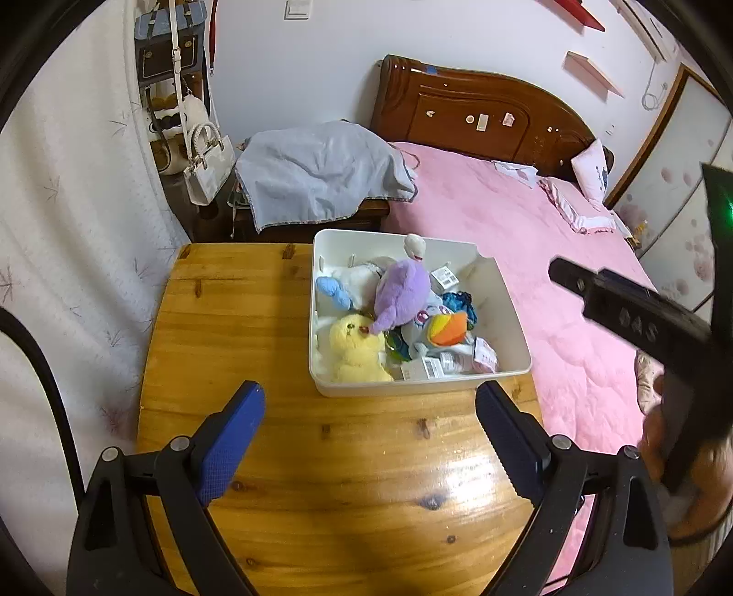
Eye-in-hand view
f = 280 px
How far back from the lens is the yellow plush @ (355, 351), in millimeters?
approx. 336 mm

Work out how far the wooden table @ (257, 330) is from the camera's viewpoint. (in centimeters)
approx. 37.8 cm

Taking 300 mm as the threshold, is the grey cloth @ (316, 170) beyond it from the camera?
yes

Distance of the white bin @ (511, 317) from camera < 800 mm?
yes

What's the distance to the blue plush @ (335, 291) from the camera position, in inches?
approx. 14.4 in

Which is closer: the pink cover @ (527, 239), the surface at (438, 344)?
the surface at (438, 344)

